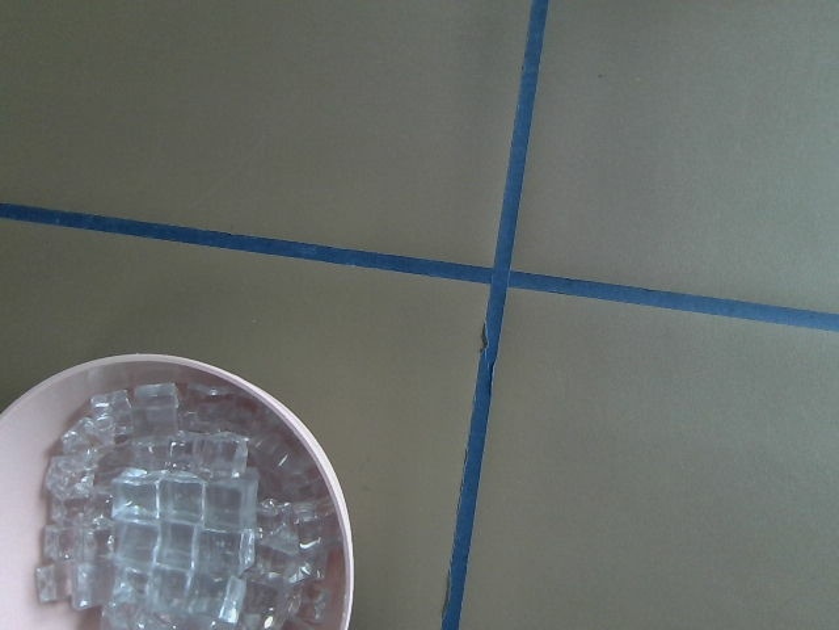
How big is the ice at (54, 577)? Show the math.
Physical size ≈ 1.9 cm
Opposite edges: (53, 564), (58, 599)
Size in the image = √((58 − 53)² + (599 − 564)²) = 35 px
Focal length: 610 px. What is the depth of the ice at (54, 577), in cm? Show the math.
Distance from the camera = focal length × physical size ÷ size in the image = 610 × 1.9 ÷ 35 = 33.1 cm
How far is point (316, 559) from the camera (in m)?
0.32
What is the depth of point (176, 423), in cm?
33.3
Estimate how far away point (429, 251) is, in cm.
37.9
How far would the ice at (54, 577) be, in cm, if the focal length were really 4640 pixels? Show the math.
Distance from the camera = focal length × physical size ÷ size in the image = 4640 × 1.9 ÷ 35 = 251.9 cm
